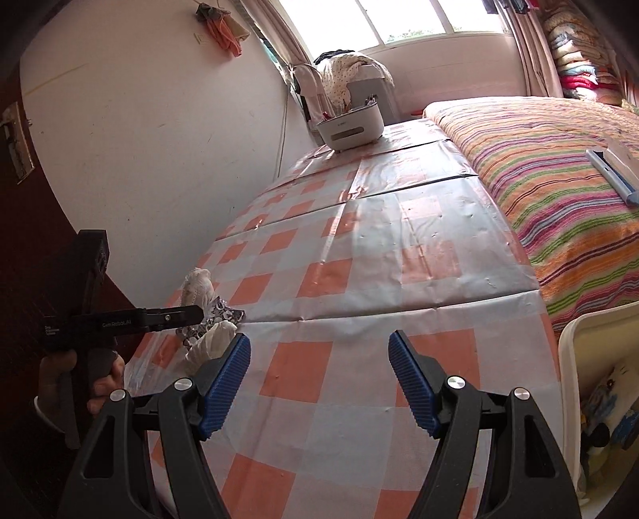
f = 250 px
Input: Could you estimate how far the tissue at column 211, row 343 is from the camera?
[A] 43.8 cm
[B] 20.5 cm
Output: B
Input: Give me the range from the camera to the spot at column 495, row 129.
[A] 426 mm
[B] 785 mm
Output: A
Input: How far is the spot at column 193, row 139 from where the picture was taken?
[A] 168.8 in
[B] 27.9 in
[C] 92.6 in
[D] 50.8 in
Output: B
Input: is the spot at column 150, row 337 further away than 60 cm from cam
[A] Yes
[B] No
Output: B
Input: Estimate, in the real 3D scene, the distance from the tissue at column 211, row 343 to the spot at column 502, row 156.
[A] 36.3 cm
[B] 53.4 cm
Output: B
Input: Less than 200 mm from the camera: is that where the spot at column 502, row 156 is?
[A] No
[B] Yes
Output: A
